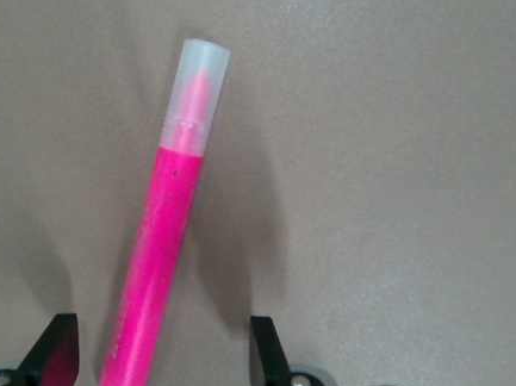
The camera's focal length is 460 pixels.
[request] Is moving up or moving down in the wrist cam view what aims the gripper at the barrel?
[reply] Up.
